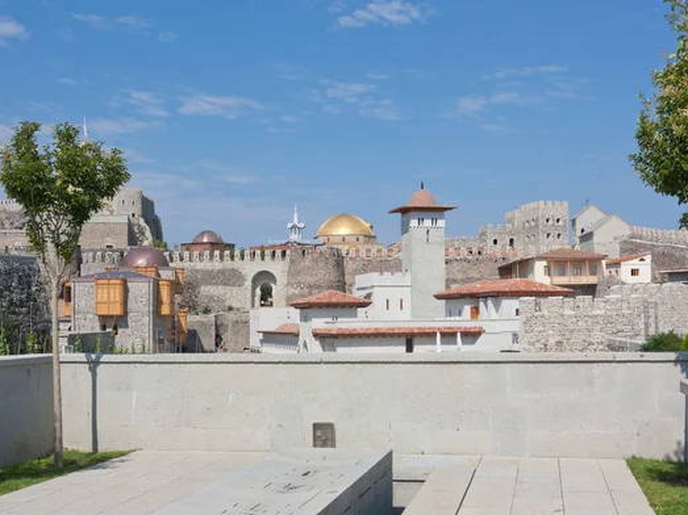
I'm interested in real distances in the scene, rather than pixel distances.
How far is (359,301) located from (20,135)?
27.8 m

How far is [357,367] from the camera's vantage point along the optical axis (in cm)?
951

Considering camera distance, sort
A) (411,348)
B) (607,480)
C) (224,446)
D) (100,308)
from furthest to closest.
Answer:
(411,348) > (100,308) > (224,446) > (607,480)

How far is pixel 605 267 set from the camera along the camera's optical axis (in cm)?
5041

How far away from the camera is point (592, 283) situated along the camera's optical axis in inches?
1890

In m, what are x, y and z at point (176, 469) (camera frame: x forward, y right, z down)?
(8.64, -1.59, 2.03)

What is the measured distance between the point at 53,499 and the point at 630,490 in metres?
4.74

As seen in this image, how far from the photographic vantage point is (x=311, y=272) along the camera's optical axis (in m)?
55.6

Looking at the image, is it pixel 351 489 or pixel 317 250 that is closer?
pixel 351 489

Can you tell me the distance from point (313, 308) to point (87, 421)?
86.3 feet

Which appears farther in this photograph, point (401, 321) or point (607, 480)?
point (401, 321)

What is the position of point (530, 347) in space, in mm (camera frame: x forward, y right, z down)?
(27190, 5632, 2717)

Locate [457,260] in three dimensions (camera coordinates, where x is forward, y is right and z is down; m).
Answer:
(56.27, 7.05, 0.21)

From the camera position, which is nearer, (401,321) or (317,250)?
(401,321)

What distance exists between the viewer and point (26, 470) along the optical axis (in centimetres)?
875

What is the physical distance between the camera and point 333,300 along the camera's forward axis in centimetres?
3654

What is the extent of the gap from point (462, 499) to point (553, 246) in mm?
56644

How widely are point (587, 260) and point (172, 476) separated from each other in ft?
141

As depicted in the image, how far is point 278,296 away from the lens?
56.7 metres

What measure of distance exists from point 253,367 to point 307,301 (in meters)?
26.7

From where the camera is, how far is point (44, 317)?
16608mm

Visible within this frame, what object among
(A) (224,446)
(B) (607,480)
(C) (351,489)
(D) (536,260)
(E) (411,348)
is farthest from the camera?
(D) (536,260)

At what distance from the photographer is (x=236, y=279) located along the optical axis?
5752cm
